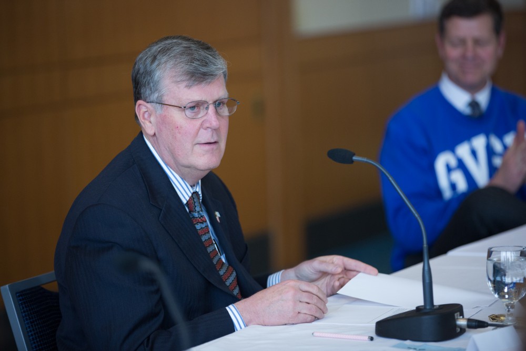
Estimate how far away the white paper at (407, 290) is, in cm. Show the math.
Edges: (349, 280), (488, 306)
Real size ~ 25.6 cm
Size in the image = sqrt((488 - 349)**2 + (306 - 280)**2) = 141 px
Focal length ~ 2850 px
Distance from the camera = focal length * real size / size in the image = 2850 * 25.6 / 141 = 517.4 cm
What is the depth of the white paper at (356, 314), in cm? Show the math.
Edges: (316, 323), (408, 309)
Real size ~ 16.7 cm
Size in the image = sqrt((408 - 316)**2 + (323 - 309)**2) = 93 px
Distance from the camera = focal length * real size / size in the image = 2850 * 16.7 / 93 = 511.8 cm
